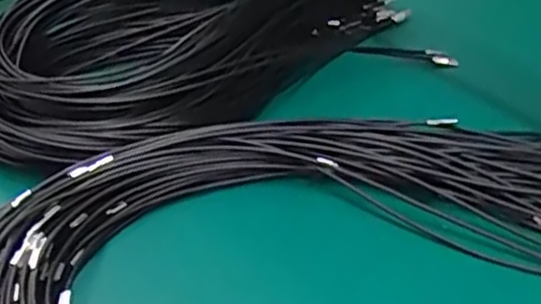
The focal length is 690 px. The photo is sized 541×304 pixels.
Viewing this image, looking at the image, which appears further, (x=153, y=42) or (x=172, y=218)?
(x=153, y=42)

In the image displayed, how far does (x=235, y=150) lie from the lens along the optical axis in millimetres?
543

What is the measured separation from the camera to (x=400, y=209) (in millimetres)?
527

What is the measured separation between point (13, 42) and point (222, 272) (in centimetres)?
28.9

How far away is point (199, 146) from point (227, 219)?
64mm

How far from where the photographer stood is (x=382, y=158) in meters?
0.545

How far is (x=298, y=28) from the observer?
68.4cm

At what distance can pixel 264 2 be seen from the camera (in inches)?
24.90

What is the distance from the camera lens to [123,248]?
1.610 ft

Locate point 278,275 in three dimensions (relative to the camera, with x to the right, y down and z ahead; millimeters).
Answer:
(6, 90, 508)

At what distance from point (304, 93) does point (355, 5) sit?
15.3 cm

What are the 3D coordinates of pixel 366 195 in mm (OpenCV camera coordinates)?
(72, 33, 533)

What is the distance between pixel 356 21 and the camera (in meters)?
0.751

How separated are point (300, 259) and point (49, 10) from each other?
33.1 centimetres

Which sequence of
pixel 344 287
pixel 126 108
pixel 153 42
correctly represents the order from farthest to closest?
pixel 153 42, pixel 126 108, pixel 344 287

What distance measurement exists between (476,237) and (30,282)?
311 mm

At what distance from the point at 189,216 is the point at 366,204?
13.4 cm

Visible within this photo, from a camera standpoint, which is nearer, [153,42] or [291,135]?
[291,135]

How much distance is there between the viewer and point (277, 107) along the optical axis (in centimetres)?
64.6

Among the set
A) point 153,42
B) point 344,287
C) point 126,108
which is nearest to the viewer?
point 344,287

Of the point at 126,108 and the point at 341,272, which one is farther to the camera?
the point at 126,108

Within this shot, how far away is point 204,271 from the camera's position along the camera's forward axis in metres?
0.499

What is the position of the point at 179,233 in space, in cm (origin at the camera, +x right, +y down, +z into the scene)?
(-6.7, 6.0, 51.1)
